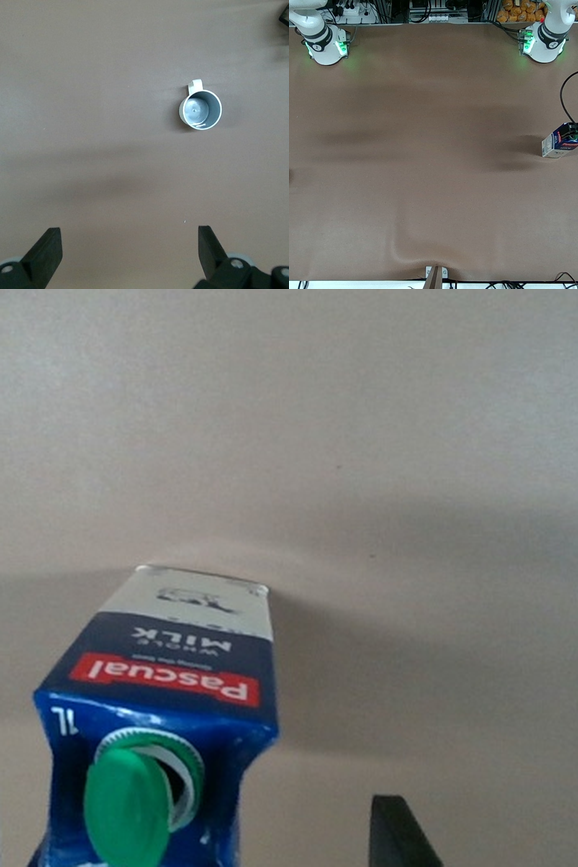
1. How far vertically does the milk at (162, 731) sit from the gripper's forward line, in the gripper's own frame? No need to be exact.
I'd say 1 in up.
